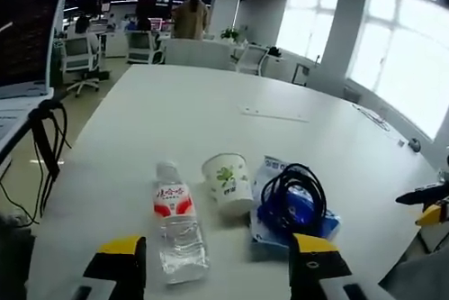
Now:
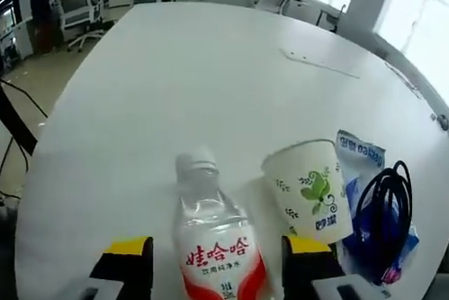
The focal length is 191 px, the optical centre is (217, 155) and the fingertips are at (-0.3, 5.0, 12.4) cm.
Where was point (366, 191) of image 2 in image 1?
[269, 183]
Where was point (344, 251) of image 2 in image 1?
[256, 221]
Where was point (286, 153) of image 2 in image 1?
[211, 160]
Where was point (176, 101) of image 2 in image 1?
[160, 139]
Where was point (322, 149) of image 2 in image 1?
[231, 158]
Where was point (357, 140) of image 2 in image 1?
[280, 162]
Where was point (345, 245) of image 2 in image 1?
[258, 218]
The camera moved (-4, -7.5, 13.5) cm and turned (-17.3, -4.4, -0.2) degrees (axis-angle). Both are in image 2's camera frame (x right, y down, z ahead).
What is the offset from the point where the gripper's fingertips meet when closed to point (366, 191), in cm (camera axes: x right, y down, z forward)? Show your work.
Same point in image 1: (269, 183)
Lens distortion: too large to triangulate
Depth ~ 13.6 cm
Right of the camera ~ 14.0 cm
Down from the camera ~ 3.4 cm
Offset = (right, down, depth) - fingertips = (14.0, 3.4, 13.6) - (-0.3, 5.0, 12.4) = (14.3, -1.6, 1.2) cm
Would the fingertips close on that exact spot? no
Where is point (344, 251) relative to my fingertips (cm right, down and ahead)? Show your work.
Same point in image 1: (256, 221)
Lens distortion: too large to triangulate
Depth ~ 13.1 cm
Right of the camera ~ 11.7 cm
Down from the camera ~ 9.0 cm
Offset = (right, down, depth) - fingertips = (11.7, 9.0, 13.1) - (-0.3, 5.0, 12.4) = (12.0, 4.0, 0.7) cm
Would the fingertips close on that exact spot? no
